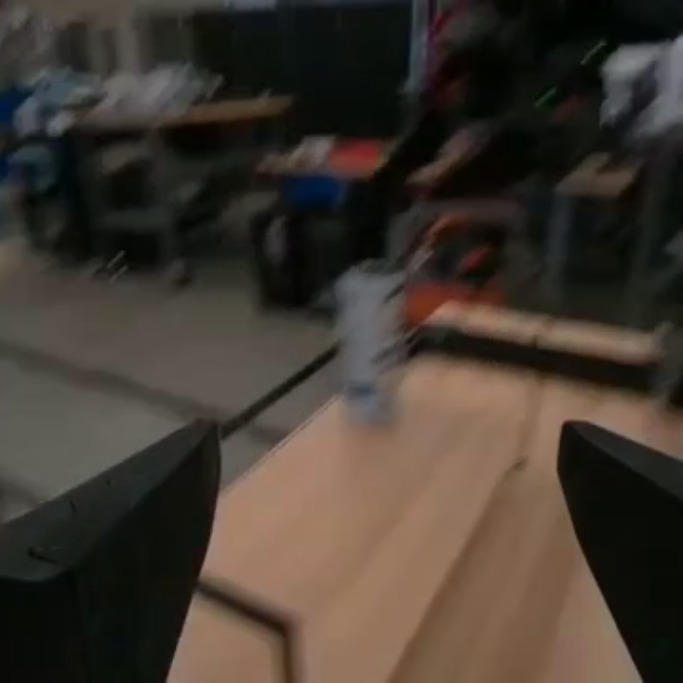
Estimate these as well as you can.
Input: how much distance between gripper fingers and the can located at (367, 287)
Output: 0.436 m
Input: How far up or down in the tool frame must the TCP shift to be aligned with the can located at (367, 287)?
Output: down 0.079 m
